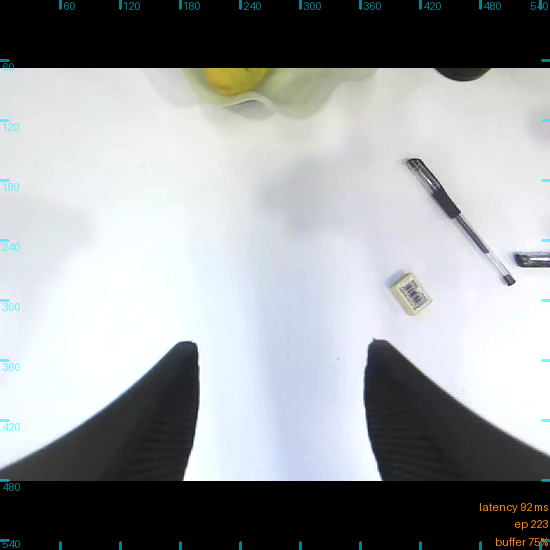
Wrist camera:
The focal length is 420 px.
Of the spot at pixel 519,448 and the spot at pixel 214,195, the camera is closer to the spot at pixel 519,448.
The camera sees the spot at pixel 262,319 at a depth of 35.2 centimetres.
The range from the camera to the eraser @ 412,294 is 36.9 centimetres.
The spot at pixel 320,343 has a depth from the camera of 35.8 centimetres.
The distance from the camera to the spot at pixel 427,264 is 38.7 centimetres.
